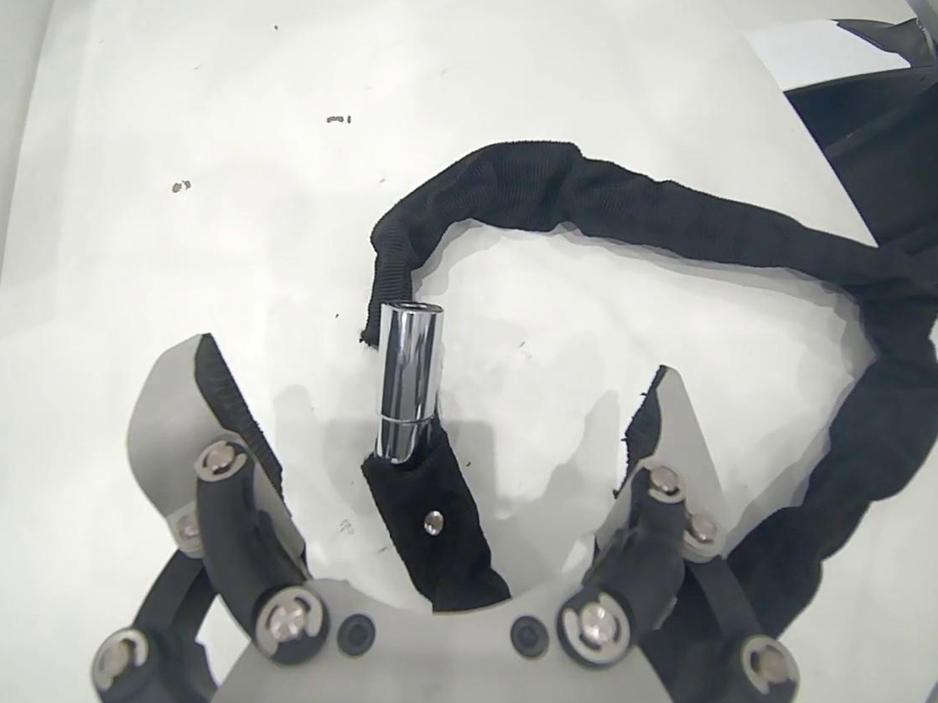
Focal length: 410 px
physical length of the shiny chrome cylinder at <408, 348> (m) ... 0.048
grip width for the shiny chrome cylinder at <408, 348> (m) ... 0.017
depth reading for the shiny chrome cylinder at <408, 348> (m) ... 0.117
